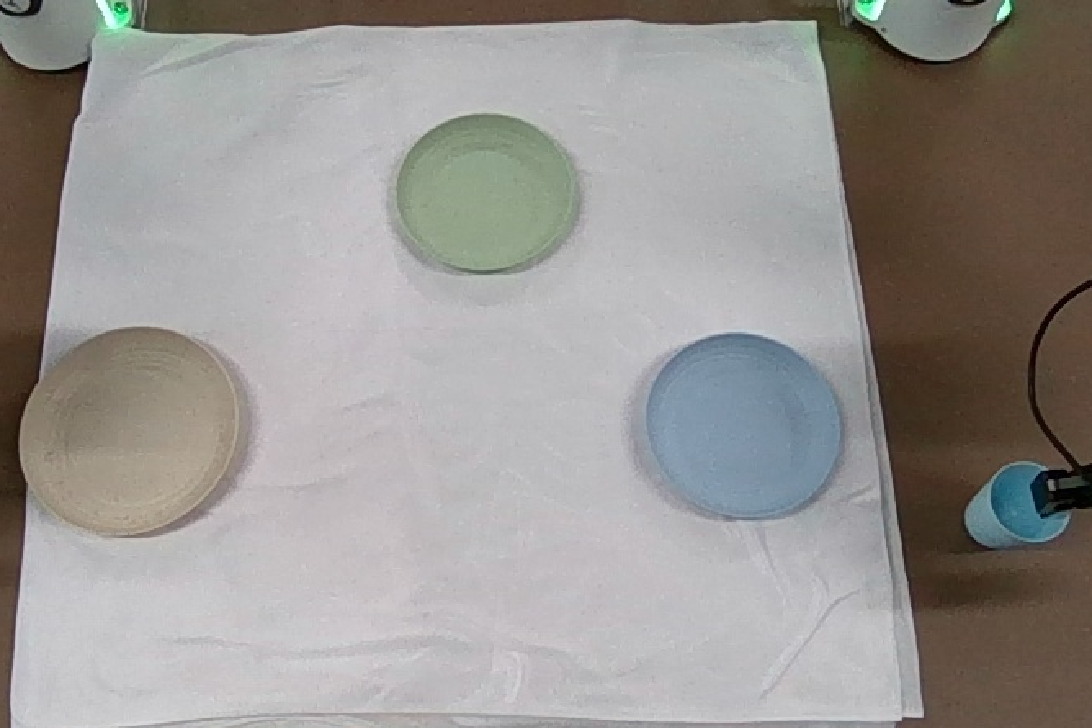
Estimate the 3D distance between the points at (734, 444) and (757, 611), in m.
0.169
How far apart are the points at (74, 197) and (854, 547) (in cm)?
92.0
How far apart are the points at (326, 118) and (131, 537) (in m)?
0.518
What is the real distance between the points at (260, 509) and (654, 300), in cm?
47.1
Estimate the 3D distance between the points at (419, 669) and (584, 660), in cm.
15.7
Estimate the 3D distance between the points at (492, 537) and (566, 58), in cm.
58.3
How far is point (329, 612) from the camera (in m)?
1.049
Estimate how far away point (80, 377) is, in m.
1.141
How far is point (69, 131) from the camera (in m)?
1.251
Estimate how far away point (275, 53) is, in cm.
127.4
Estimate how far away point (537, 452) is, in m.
1.107
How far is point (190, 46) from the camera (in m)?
1.283
